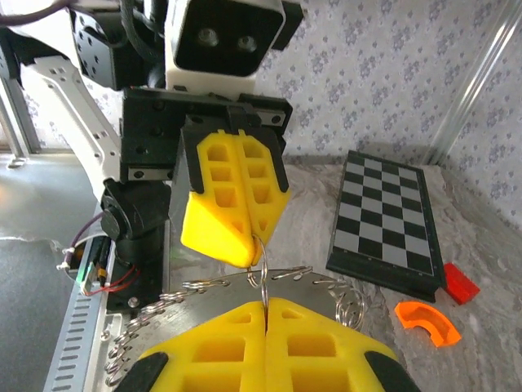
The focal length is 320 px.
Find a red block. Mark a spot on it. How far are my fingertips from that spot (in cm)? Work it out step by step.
Where the fingertips would meet: at (265, 317), depth ~ 9.3 cm
Red block: at (461, 287), depth ~ 50.1 cm
Forward = object depth - fingertip depth = 50.1 - 9.3 = 40.8 cm
Right of the fingertips ~ 31.5 cm
Down from the fingertips ~ 11.0 cm
Straight-line distance = sqrt(forward**2 + right**2 + down**2) = sqrt(40.8**2 + 31.5**2 + 11.0**2) = 52.7 cm
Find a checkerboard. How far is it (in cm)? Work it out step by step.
Location: (385, 228)
Edges: (338, 211), (435, 237)
Apparent size = sqrt((435 - 338)**2 + (237 - 211)**2) = 100 px
Actual size ~ 17.8 cm
Distance = focal length * actual size / apparent size = 320 * 17.8 / 100 = 57.0 cm
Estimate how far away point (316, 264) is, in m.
0.534
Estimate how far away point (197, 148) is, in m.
0.150
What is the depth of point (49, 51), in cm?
39.7
